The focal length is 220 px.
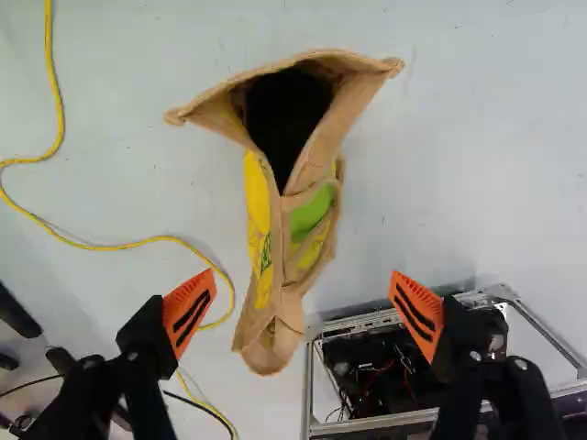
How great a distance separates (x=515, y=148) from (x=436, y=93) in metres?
0.23

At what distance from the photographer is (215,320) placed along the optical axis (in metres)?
0.76

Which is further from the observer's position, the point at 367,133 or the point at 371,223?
the point at 371,223

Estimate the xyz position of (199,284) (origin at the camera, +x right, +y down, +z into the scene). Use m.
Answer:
(-0.073, 0.038, 0.154)

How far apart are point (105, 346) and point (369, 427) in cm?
100.7

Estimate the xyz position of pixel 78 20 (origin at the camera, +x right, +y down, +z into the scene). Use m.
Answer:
(-0.448, -0.419, 0.403)

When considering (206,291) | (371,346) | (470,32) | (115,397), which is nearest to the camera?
(115,397)

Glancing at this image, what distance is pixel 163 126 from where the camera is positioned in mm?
486

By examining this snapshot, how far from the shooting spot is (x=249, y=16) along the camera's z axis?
1.296ft

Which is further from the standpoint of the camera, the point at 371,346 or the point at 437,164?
the point at 371,346

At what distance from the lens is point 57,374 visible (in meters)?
0.89

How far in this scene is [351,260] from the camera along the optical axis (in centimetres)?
62.3

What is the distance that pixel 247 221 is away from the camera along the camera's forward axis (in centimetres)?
58.1

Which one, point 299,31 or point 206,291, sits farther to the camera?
point 299,31

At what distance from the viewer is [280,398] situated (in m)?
0.92

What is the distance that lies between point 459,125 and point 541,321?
45.8 cm

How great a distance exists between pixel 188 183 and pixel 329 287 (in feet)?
1.58

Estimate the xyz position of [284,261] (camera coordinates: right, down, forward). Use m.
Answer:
(-0.025, 0.045, 0.310)

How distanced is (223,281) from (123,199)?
350 mm

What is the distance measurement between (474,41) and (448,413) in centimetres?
58.7

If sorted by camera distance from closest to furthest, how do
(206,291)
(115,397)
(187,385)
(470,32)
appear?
(115,397)
(206,291)
(470,32)
(187,385)

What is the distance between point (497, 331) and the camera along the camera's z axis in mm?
529

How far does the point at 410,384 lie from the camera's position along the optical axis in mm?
536
